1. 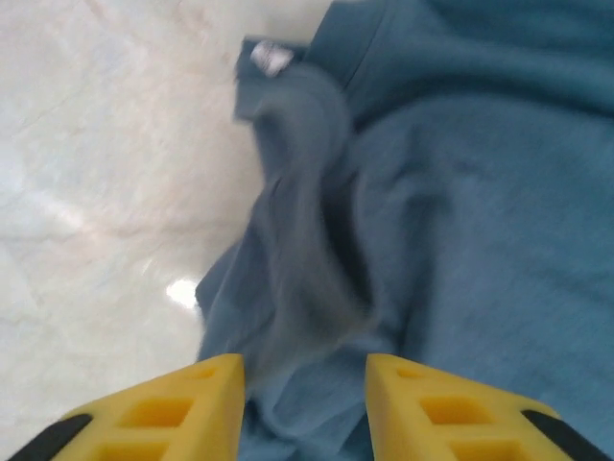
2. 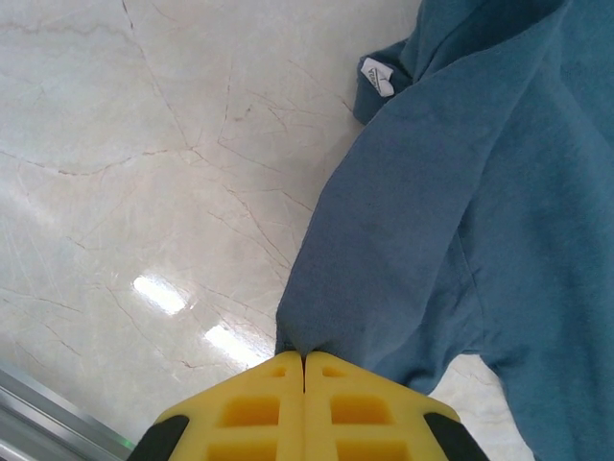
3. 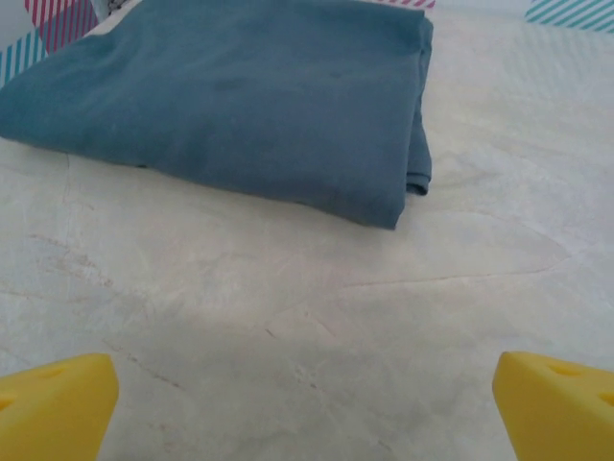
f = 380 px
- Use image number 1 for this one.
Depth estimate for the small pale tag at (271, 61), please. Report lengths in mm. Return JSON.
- {"answer_mm": 152}
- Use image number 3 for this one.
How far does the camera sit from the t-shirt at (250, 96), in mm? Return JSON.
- {"answer_mm": 192}
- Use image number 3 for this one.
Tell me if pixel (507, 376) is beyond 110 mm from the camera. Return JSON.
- {"answer": false}
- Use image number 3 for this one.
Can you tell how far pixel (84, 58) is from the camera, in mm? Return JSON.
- {"answer_mm": 230}
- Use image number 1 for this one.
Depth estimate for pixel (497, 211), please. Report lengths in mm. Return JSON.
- {"answer_mm": 159}
